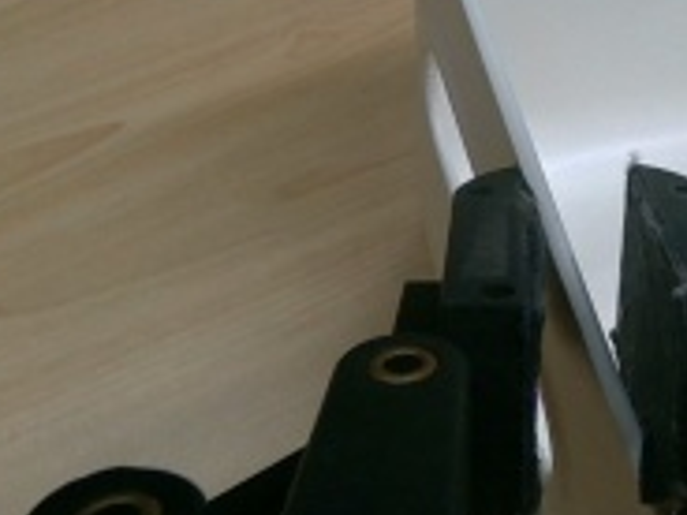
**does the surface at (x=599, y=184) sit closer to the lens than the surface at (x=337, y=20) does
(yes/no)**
Yes

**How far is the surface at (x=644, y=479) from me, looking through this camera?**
I'd estimate 8.2cm.

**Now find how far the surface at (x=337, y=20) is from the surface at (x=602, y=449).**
Estimated: 25.4cm.

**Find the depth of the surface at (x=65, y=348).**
Estimated at 25.8cm.

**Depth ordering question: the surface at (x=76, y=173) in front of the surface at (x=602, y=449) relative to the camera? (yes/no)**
No

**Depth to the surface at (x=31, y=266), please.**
That's 27.3cm.

